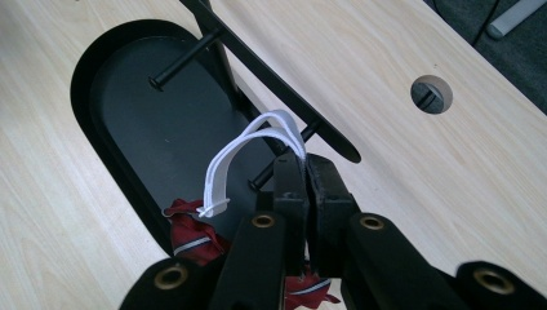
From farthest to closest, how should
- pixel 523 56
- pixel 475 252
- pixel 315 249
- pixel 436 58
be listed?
pixel 523 56
pixel 436 58
pixel 475 252
pixel 315 249

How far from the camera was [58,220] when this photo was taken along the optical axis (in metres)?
0.29

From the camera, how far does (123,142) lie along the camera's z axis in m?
0.31

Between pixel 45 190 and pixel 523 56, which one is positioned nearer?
pixel 45 190

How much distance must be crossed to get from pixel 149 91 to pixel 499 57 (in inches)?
53.68

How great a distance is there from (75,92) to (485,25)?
144.2 cm

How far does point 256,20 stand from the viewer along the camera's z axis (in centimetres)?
34.5

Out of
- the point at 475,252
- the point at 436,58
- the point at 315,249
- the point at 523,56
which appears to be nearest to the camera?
the point at 315,249

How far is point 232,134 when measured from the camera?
1.018ft

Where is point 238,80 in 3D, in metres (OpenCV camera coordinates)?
(-0.041, -0.087, 0.330)

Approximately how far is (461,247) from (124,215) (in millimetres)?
354

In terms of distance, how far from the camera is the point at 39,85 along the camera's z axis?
0.33 meters

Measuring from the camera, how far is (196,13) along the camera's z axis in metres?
0.14

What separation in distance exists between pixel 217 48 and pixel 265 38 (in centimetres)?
15.8

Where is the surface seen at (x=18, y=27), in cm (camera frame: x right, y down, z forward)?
(-31.5, -15.7, 34.6)

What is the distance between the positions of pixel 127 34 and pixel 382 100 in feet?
1.00

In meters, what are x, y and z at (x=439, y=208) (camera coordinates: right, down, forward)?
(0.178, 0.058, 0.298)

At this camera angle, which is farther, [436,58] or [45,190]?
[436,58]

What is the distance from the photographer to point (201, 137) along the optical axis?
31.0 cm

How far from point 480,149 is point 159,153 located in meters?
0.36

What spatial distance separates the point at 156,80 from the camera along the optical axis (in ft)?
0.42

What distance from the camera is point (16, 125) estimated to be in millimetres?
318

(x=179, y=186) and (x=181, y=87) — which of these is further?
(x=181, y=87)
